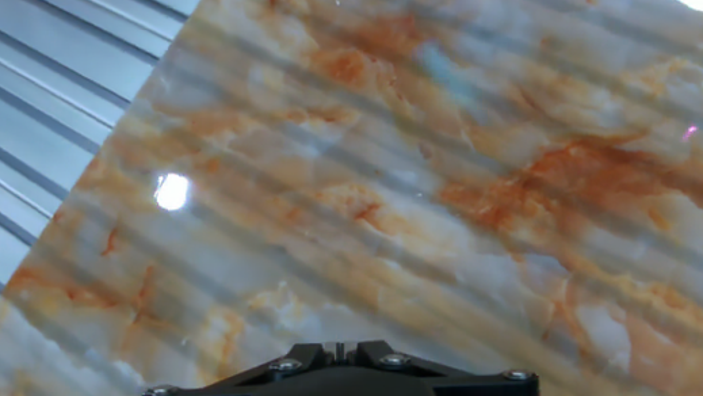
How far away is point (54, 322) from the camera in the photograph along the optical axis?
427mm

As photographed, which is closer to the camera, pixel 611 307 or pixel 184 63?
pixel 611 307

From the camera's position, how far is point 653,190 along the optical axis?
373mm

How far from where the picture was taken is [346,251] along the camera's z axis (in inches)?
15.75

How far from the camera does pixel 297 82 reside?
44.2cm

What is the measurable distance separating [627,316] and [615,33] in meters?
0.184

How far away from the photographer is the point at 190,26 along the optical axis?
1.555 feet

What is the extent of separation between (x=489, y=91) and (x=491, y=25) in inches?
1.97

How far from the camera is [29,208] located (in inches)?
18.02

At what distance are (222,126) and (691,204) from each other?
1.019 ft

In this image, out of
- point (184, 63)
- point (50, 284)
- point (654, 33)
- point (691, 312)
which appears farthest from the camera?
point (184, 63)

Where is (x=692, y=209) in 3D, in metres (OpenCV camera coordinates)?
(0.202, 0.007, 0.366)

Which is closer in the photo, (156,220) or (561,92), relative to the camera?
(561,92)

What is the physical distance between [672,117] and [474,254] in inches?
5.86

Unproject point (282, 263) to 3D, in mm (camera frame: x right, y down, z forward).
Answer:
(-46, 44, 406)

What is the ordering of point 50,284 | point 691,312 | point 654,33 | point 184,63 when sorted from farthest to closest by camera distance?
1. point 184,63
2. point 50,284
3. point 654,33
4. point 691,312

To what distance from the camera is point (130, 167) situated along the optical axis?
0.450 m

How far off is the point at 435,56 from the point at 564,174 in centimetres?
11.9

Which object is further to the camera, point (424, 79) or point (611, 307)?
point (424, 79)

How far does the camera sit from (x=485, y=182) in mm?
395

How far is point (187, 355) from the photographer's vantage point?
402 millimetres

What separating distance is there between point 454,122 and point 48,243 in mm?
303

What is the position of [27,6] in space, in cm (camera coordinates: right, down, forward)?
(-27.3, -16.2, 51.5)
